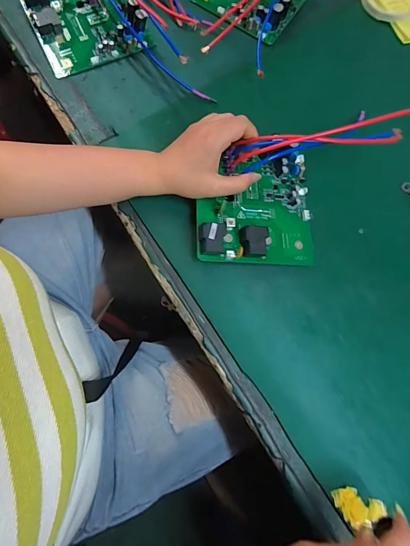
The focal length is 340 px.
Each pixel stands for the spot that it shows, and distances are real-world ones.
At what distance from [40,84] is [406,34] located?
561mm

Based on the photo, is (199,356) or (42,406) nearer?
(42,406)

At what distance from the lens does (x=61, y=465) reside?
237 millimetres

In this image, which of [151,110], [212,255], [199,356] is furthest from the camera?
[199,356]

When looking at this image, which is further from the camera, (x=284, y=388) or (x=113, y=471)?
(x=113, y=471)

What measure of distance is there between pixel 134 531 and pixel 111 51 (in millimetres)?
1140

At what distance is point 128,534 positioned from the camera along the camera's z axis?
1.010 meters

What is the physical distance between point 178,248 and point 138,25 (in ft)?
1.065

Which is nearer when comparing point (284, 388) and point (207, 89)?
point (284, 388)

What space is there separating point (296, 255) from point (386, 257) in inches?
4.64

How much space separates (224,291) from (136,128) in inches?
9.41

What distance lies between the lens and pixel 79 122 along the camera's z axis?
0.405 metres

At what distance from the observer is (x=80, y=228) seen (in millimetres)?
545

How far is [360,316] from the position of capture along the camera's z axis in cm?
42.2

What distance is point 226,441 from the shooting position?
0.548 metres

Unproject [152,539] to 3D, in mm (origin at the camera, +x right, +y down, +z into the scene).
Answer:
(-151, 651, 997)

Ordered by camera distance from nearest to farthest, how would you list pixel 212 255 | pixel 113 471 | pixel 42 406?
pixel 42 406, pixel 212 255, pixel 113 471

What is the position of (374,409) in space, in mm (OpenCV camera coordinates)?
(170, 130, 409)

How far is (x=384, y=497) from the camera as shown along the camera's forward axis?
398mm

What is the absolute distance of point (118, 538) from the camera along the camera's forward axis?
3.305 feet

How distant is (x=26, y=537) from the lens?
20.3 cm

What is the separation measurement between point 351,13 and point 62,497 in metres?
0.698

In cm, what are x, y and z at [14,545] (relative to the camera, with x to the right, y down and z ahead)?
(-10.2, 13.7, 19.5)
